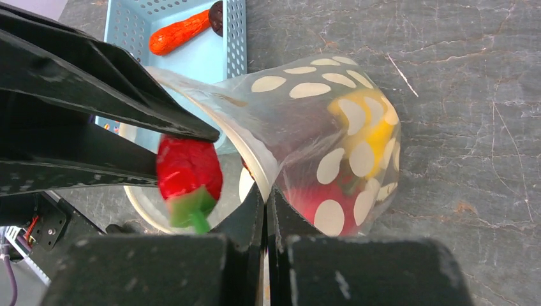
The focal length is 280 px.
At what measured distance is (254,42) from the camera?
16.53 inches

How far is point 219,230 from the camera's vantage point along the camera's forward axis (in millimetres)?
83

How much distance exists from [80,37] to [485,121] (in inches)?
14.41

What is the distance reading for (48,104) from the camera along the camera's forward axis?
0.447ft

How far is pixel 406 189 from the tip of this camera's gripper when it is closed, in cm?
22.5

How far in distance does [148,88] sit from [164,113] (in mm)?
27

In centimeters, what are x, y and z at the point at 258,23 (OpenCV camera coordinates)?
(-1.7, -20.1, 42.5)

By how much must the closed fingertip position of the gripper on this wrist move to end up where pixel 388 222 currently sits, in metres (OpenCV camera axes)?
(0.136, 0.061, 0.160)

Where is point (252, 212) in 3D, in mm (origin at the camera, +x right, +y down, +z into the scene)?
(-6, 21, 97)

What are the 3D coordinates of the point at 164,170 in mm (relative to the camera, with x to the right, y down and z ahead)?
(-48, 8, 127)

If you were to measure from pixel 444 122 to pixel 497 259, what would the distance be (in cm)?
14.8

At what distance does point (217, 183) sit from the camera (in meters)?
0.131

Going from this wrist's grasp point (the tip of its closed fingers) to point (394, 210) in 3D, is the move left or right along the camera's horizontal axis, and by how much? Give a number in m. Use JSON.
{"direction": "right", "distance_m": 0.143}

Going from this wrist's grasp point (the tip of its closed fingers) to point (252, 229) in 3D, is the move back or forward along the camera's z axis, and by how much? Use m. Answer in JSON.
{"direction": "back", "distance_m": 0.068}

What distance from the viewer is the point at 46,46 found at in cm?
11.9

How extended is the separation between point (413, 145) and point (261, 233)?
29.1 cm

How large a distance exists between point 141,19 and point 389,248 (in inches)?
22.16

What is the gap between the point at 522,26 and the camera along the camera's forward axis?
30.3cm

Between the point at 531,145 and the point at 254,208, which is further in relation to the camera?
the point at 531,145

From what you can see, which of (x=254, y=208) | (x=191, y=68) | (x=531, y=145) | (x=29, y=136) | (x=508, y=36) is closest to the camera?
(x=254, y=208)

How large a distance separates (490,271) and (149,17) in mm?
602

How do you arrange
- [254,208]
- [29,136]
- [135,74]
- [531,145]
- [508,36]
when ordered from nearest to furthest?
1. [254,208]
2. [29,136]
3. [135,74]
4. [531,145]
5. [508,36]

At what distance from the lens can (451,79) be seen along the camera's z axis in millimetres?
316

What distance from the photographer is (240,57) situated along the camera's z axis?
0.379m

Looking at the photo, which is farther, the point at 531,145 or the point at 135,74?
the point at 531,145

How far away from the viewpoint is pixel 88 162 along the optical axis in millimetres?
125

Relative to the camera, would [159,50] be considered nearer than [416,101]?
No
